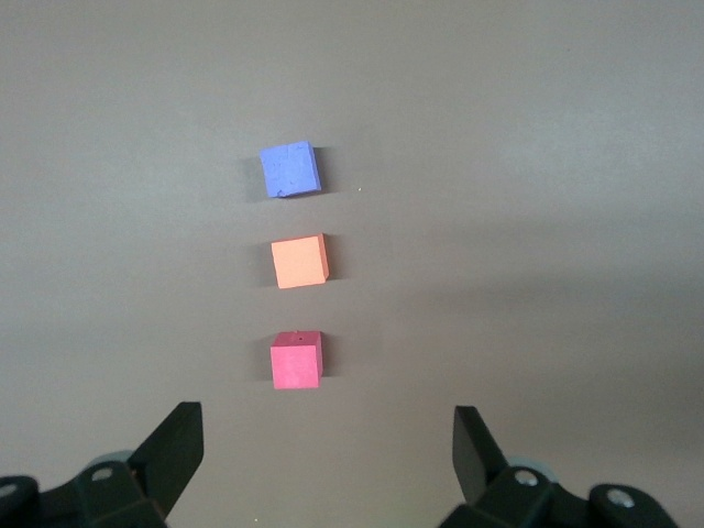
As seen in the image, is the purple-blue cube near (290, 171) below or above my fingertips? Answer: above
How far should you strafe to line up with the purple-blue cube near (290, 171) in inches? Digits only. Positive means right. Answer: -2.7
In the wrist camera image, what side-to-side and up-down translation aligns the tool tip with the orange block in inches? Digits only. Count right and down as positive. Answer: -2.4, -1.4
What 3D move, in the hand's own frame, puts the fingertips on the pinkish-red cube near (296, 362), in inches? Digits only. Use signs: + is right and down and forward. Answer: -2.7, 3.7, 15.2
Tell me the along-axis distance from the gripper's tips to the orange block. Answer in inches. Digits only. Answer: 14.9
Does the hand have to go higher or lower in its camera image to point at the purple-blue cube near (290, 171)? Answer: up
